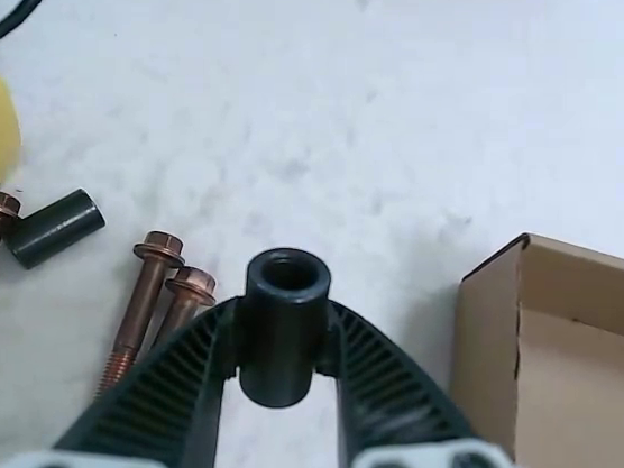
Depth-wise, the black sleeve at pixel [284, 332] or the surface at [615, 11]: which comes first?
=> black sleeve at pixel [284, 332]
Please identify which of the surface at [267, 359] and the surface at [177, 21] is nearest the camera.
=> surface at [267, 359]
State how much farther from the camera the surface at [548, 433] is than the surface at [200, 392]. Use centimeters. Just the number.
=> 10.5
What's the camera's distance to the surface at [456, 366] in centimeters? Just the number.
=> 20.4
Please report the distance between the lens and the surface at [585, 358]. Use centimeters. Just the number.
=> 21.9
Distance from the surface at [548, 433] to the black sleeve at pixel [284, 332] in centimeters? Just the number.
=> 14.2
